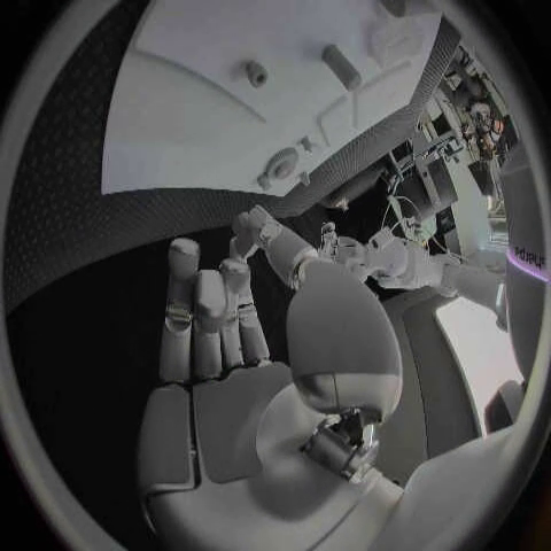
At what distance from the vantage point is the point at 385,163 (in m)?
0.966

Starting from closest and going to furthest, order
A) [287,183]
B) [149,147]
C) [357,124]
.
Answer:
[149,147] < [357,124] < [287,183]

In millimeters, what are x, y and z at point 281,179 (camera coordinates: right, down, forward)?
(19, -136, 255)

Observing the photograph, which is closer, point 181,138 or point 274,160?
point 181,138

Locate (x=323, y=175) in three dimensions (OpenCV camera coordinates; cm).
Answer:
(15.9, -24.5, 42.0)

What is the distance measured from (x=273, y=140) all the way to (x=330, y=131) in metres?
0.103

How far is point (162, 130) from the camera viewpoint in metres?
0.087

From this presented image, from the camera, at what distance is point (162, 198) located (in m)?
0.157

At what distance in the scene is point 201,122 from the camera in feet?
0.343

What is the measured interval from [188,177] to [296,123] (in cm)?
15.1

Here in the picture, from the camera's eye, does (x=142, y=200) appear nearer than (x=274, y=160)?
Yes

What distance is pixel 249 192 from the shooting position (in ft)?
0.935

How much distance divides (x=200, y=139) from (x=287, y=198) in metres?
0.368

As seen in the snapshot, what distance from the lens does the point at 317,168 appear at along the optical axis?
35.2 centimetres

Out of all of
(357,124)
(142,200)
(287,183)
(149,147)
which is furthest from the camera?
(287,183)

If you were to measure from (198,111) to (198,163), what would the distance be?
0.060 meters

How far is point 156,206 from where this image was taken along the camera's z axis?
0.162 meters

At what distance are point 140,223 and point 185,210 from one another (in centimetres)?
7.2

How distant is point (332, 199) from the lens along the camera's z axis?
144.1 cm

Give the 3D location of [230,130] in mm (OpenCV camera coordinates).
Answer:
(-43, -121, 132)

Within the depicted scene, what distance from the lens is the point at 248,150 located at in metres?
0.178

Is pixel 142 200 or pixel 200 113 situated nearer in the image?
pixel 200 113
